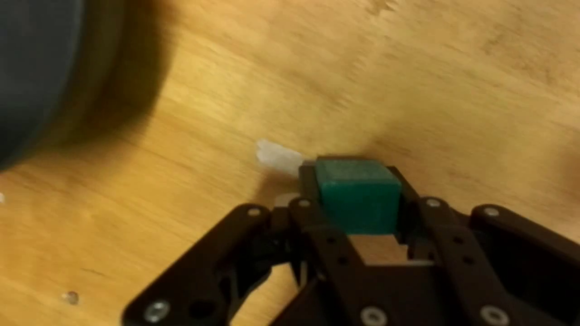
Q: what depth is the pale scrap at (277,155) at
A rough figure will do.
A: 178mm
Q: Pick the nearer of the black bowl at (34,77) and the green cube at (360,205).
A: the green cube
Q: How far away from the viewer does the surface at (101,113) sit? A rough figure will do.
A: 188mm
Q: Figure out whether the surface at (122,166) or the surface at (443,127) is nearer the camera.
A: the surface at (443,127)
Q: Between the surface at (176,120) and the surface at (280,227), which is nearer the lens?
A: the surface at (280,227)
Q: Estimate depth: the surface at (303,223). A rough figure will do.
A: 110mm
